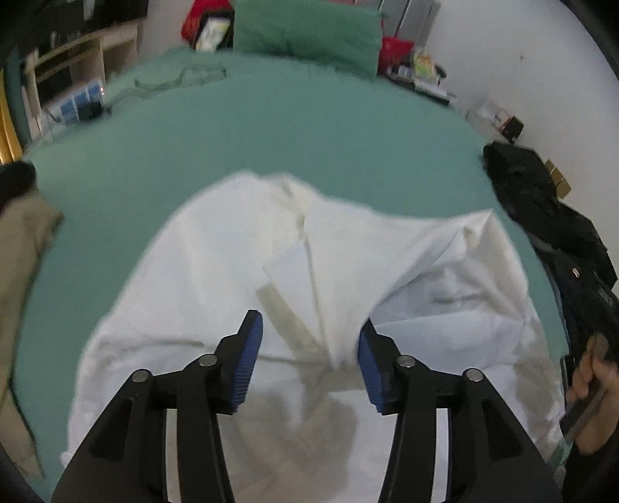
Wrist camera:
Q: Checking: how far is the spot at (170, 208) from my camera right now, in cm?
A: 20.9
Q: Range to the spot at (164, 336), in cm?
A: 13.3
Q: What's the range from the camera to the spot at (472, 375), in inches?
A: 2.4
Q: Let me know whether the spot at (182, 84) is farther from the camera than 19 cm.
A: yes
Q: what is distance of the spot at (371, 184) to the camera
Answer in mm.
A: 295
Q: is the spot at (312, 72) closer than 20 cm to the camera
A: no
